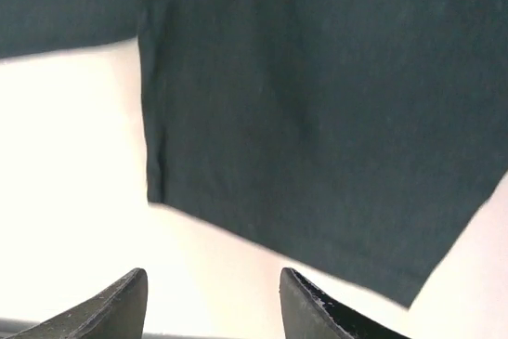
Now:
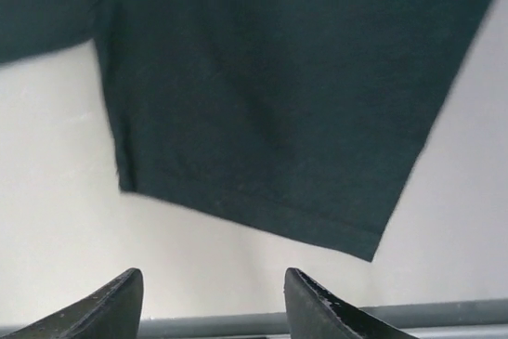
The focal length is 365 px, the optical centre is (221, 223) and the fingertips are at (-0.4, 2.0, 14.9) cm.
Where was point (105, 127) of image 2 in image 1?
[140, 133]
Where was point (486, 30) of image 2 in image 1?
out of view
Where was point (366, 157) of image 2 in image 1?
[421, 201]
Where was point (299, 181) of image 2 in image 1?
[341, 215]
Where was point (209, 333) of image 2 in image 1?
out of view
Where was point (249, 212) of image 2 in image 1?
[284, 240]
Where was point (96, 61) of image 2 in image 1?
[138, 63]
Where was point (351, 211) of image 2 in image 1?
[394, 254]
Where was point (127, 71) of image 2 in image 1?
[172, 77]
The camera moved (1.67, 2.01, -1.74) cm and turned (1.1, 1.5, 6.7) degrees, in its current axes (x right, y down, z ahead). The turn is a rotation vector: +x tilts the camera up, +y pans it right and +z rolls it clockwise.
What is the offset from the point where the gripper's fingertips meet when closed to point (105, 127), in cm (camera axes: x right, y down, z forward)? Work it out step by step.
Same point in image 1: (140, 133)
Lens distortion: small
With the camera's turn undone = (140, 133) rotated by (-1.1, -1.5, -6.7) degrees = (121, 150)
Shift in y = 150 - 127 = 23 px
Pixels from centre = 150 - 223 = -73 px
Depth = (focal length × move down - pixels from centre × move ahead) / shift = (365 × 2.01 - (-73) × (-1.74)) / 23 = (733.65 - 127.02) / 23 = 606.63 / 23 = 26.4 cm
Right of the camera = (x - centre x) × depth / focal length = (105 - 221) × 26.4 / 365 = -8.4 cm
Down from the camera = (y - centre y) × depth / focal length = (127 - 223) × 26.4 / 365 = -6.9 cm
Offset = (right, down, depth) - fingertips = (-8.4, -6.9, 26.4) - (-0.4, 2.0, 14.9) = (-8.0, -8.9, 11.5) cm
Between the fingers? no
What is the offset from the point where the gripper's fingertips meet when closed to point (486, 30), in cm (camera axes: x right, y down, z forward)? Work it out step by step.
Same point in image 1: out of view, so can't triangulate
Depth ≈ 19.4 cm
Right of the camera ≈ 14.2 cm
Down from the camera ≈ -10.4 cm
Offset = (right, down, depth) - fingertips = (14.2, -10.4, 19.4) - (-0.4, 2.0, 14.9) = (14.6, -12.4, 4.5) cm
Between the fingers? no
